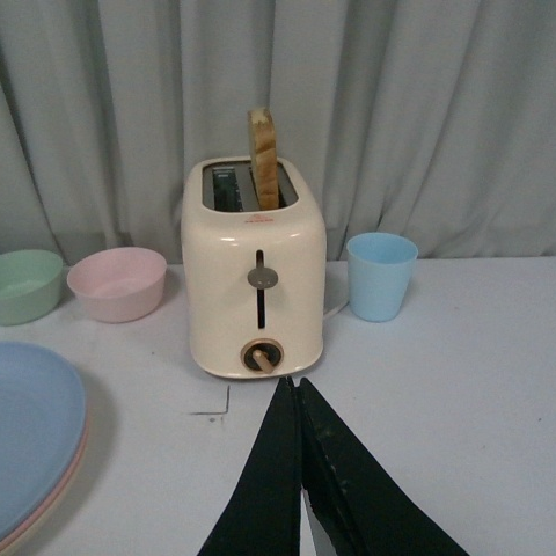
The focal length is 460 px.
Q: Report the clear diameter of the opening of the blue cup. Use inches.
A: 2.7
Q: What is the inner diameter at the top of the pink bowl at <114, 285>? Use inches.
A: 4.6
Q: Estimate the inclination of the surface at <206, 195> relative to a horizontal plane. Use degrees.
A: 13
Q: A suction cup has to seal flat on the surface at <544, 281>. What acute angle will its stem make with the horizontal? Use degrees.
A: 90
